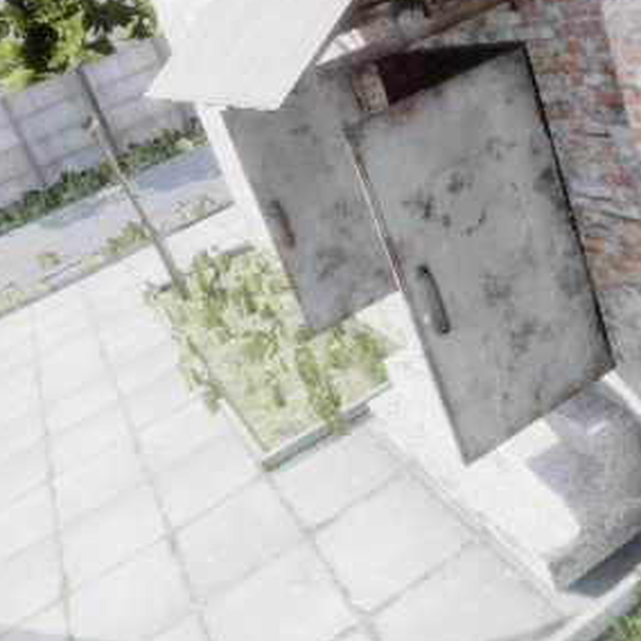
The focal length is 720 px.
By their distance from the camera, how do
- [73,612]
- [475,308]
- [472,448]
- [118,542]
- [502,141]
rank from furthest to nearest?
1. [118,542]
2. [73,612]
3. [472,448]
4. [475,308]
5. [502,141]

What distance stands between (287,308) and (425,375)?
3.87 metres

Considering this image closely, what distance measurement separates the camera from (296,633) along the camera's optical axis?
5.60m

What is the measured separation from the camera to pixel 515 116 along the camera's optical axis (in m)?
3.99

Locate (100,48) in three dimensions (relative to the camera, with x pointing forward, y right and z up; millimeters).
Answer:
(31434, -10292, 12714)

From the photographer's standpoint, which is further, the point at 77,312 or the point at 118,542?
the point at 77,312

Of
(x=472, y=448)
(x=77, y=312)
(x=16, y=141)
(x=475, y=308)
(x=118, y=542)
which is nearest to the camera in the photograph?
(x=475, y=308)

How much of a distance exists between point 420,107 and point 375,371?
13.7ft

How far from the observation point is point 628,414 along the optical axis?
4.98 metres

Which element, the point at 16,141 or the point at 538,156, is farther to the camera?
the point at 16,141

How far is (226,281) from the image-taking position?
38.8 feet

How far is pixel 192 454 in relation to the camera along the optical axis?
792cm

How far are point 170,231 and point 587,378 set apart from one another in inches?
463

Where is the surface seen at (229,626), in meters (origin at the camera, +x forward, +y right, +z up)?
(5.86, -0.70, -2.18)

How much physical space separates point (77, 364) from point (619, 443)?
8191mm

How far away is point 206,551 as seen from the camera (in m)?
6.61

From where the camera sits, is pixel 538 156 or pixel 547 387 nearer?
pixel 538 156

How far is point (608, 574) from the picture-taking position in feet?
16.9

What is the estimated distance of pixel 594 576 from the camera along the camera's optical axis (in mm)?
5170

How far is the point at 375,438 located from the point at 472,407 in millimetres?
2734

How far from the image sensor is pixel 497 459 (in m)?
5.73

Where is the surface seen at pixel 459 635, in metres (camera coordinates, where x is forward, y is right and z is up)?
(5.16, 0.87, -1.94)

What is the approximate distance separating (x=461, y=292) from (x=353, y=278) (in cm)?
242
